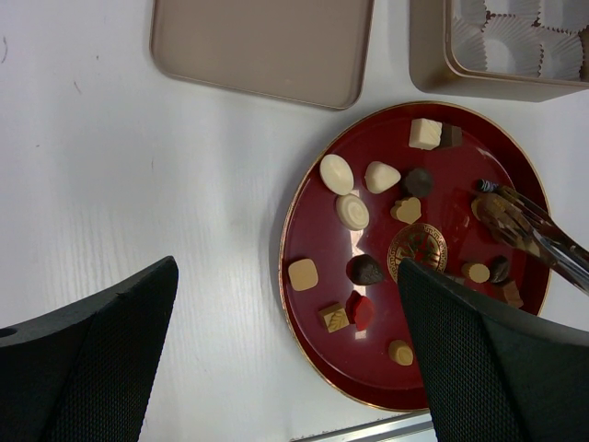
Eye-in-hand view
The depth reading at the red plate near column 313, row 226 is 33.5 centimeters.
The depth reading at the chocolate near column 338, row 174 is 32.3 centimeters.
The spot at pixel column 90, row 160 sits 28.9 centimeters from the camera.
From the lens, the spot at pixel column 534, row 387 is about 6.7 centimeters away.
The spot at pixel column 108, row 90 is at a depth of 28.9 centimeters.
